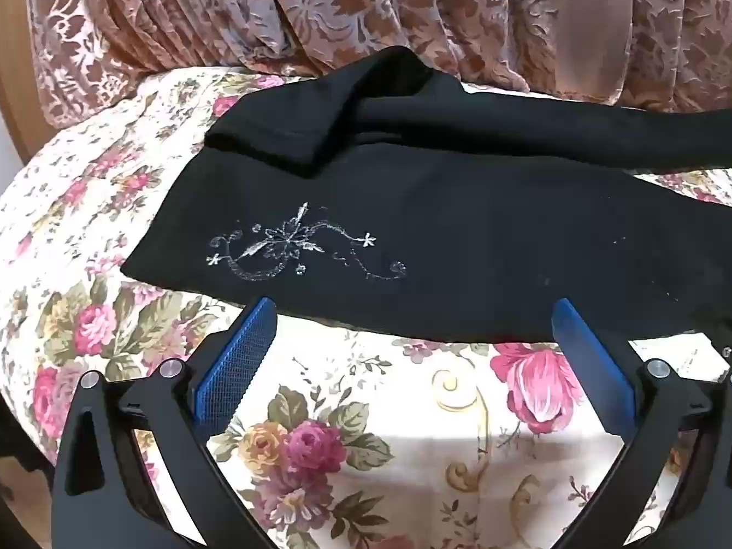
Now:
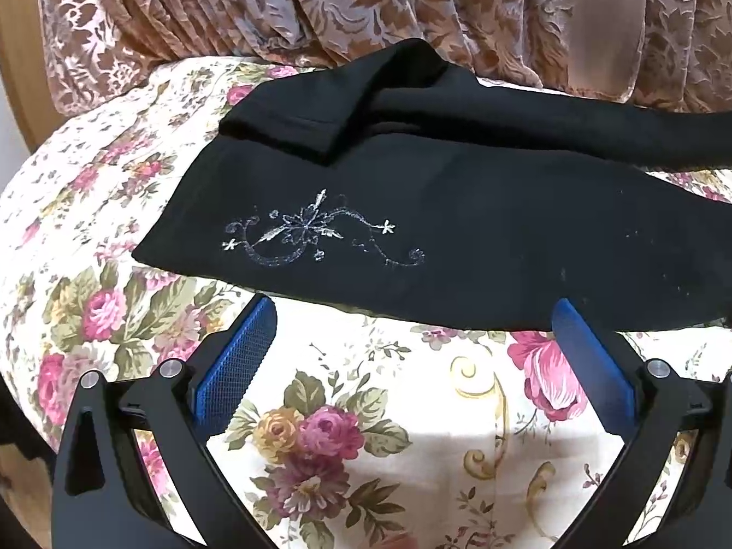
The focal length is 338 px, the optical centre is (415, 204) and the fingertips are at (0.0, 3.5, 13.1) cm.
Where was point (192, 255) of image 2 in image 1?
[179, 270]
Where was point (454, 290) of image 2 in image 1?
[435, 303]
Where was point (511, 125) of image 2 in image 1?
[495, 132]
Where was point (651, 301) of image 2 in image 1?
[636, 308]
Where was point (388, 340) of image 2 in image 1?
[369, 354]
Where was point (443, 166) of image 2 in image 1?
[425, 175]
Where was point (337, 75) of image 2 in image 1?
[320, 85]
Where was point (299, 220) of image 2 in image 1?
[281, 234]
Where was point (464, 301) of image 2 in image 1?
[445, 313]
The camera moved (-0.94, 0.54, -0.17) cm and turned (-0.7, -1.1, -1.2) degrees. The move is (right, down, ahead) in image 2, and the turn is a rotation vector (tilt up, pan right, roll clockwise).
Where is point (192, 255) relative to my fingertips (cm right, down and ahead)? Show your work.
Same point in image 1: (179, 270)
Lens distortion: too large to triangulate
Depth by eye ≈ 22.1 cm
Right of the camera ≈ -17.5 cm
Down from the camera ≈ 4.0 cm
From the fingertips = (right, down, depth) − fingertips = (-17.5, 4.0, 22.1) − (0.0, 3.5, 13.1) = (-17.5, 0.5, 9.0) cm
Would closing now pinch that exact spot? no
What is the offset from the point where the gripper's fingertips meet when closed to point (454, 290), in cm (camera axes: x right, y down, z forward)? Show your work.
Same point in image 1: (435, 303)
Lens distortion: small
Without the rotation = (435, 303) rotated by (0.7, 1.1, 1.2) degrees = (439, 299)
Shift in x = 439 − 454 = -15 px
Pixels from centre = 439 − 415 = 24 px
Depth = (focal length × move right − pixels from centre × move ahead) / shift = (338 × (-0.94) − 24 × (-0.17)) / (-15) = (-317.72 − (-4.08)) / (-15) = -313.64 / (-15) = 20.9 cm
Right of the camera ≈ 2.5 cm
Down from the camera ≈ 5.5 cm
From the fingertips = (right, down, depth) − fingertips = (2.5, 5.5, 20.9) − (0.0, 3.5, 13.1) = (2.5, 2.0, 7.8) cm
Would closing now pinch that exact spot? no
